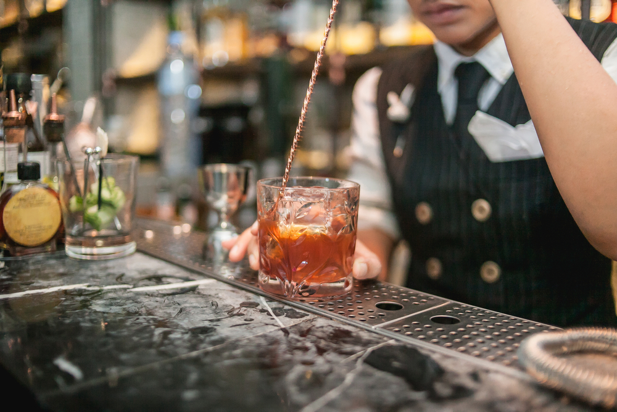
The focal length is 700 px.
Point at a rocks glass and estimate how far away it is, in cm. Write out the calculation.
Location: (306, 235)
Opposite edges: (303, 297), (310, 177)
Apparent span = √((310 - 303)² + (297 - 177)²) = 120 px
Actual span ≈ 8.0 cm
Depth = focal length · actual span / apparent span = 700 · 8.0 / 120 = 46.7 cm
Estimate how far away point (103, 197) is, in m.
0.555
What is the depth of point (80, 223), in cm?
55.5
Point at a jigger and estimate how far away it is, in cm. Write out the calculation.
Location: (223, 200)
Opposite edges: (216, 257), (226, 164)
Apparent span = √((226 - 216)² + (257 - 164)²) = 94 px
Actual span ≈ 8.0 cm
Depth = focal length · actual span / apparent span = 700 · 8.0 / 94 = 59.6 cm
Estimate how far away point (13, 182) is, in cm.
56.0
